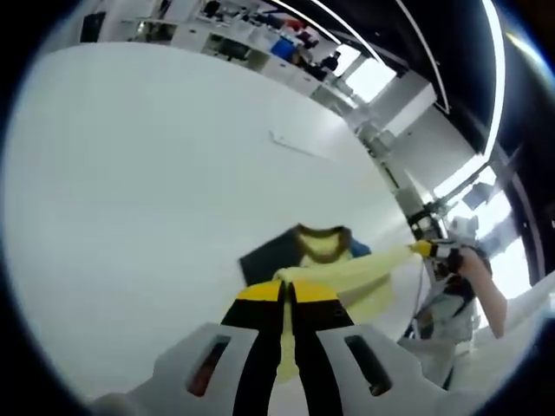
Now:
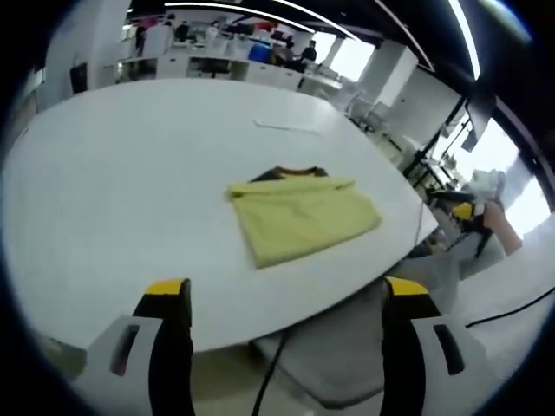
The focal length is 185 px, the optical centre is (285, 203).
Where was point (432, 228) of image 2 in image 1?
[426, 293]
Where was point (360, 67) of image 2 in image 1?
[375, 89]
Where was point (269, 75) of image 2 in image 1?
[286, 74]
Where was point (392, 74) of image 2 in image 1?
[407, 105]
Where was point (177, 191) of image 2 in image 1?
[138, 257]
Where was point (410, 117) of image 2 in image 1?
[412, 151]
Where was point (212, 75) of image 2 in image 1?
[229, 59]
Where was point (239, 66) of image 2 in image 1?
[259, 56]
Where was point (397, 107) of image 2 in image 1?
[403, 140]
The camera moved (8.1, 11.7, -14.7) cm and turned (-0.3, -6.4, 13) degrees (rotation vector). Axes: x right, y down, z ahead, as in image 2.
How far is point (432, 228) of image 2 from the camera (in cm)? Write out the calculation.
In image 1: (426, 293)
Lens distortion: too large to triangulate
Depth by eye ≈ 61.2 cm
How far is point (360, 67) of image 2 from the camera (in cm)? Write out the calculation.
In image 1: (375, 89)
Lens distortion: too large to triangulate
Depth by eye ≈ 469.5 cm
